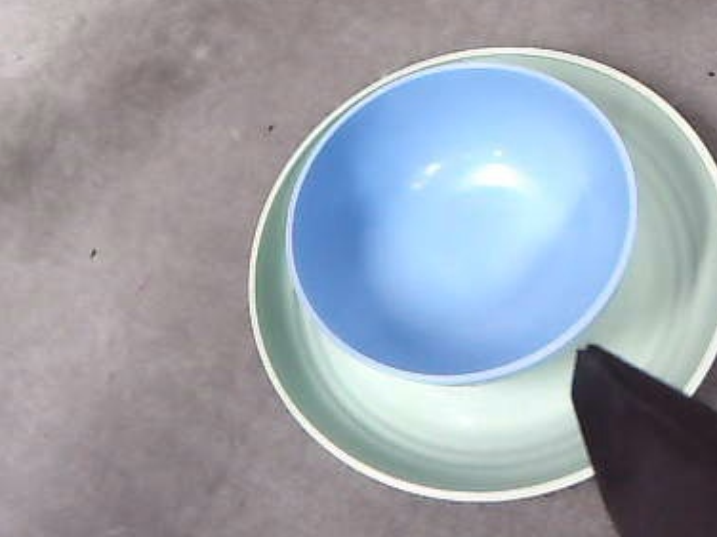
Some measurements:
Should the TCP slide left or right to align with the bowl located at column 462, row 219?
Right
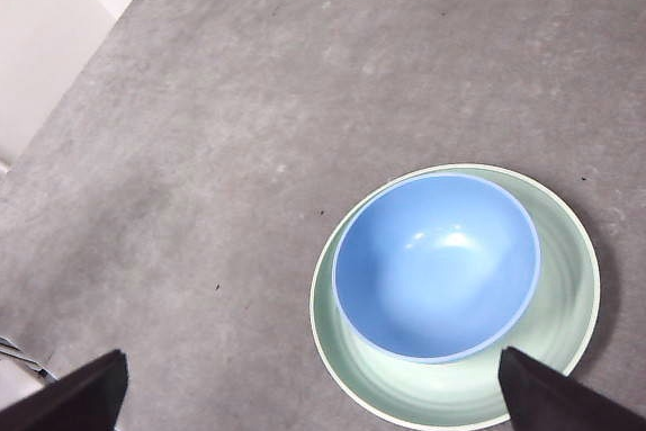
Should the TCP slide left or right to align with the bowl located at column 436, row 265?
Right
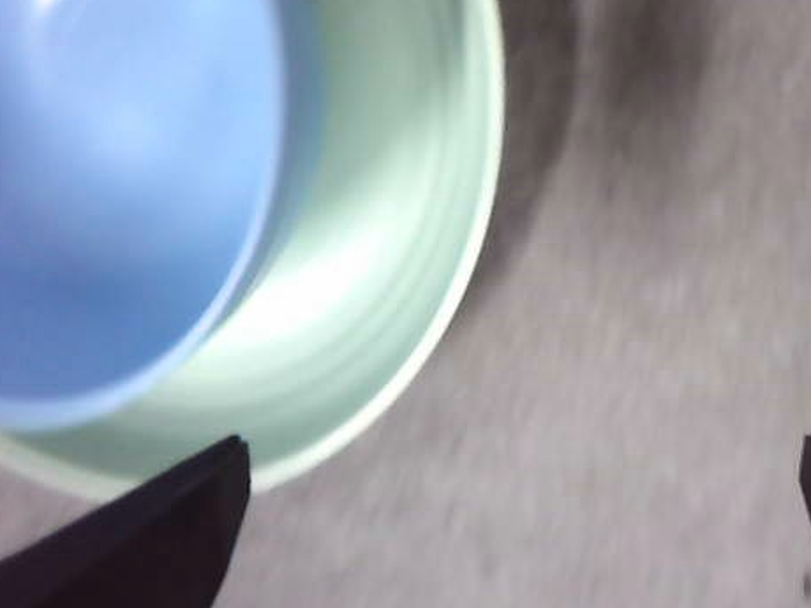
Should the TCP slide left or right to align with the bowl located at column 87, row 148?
Left
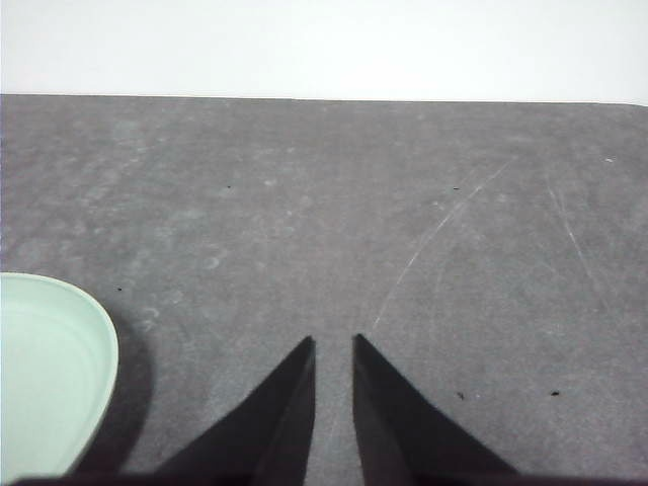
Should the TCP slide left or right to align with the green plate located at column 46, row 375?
Left
